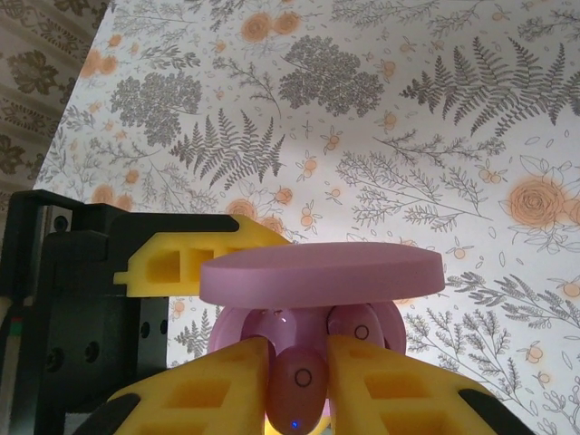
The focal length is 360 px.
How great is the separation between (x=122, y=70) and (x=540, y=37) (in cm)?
51.6

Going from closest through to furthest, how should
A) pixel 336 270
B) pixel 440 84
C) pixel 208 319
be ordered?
pixel 336 270 < pixel 440 84 < pixel 208 319

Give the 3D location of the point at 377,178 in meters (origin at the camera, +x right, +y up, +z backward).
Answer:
(0.086, 0.039, -0.361)

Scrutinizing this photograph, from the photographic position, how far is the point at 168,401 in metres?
0.063

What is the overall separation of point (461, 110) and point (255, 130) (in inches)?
8.77

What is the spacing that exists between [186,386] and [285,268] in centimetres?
3.1

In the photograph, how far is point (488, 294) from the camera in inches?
12.27

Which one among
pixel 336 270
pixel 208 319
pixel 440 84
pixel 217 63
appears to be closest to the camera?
pixel 336 270

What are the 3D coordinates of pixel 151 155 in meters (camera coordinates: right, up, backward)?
(-0.186, 0.082, -0.466)

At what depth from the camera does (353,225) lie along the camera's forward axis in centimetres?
36.2

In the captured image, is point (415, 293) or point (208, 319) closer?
point (415, 293)

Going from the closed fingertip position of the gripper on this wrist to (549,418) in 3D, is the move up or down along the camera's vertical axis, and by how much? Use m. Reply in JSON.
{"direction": "down", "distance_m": 0.127}

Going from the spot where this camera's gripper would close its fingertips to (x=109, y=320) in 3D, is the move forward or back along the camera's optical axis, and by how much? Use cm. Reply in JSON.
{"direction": "forward", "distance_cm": 3.3}

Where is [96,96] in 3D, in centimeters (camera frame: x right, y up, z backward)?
(-29.1, 17.9, -52.0)

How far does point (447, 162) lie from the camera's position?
1.118 ft

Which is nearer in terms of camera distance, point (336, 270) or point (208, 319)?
point (336, 270)

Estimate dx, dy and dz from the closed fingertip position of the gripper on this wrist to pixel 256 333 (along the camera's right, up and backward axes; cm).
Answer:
(-1.1, 0.2, -0.9)

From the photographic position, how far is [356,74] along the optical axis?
1.268 ft

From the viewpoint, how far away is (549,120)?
31.6 cm

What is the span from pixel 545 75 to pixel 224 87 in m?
0.343

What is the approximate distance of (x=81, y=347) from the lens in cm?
11.1

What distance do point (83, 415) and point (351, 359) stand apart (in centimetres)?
7.7

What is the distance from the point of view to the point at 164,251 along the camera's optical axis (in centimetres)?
10.8

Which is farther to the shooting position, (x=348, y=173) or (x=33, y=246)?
(x=348, y=173)

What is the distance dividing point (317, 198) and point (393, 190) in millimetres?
79

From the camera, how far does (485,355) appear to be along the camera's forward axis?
30.5 centimetres

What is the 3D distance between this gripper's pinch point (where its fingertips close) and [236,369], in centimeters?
2.5
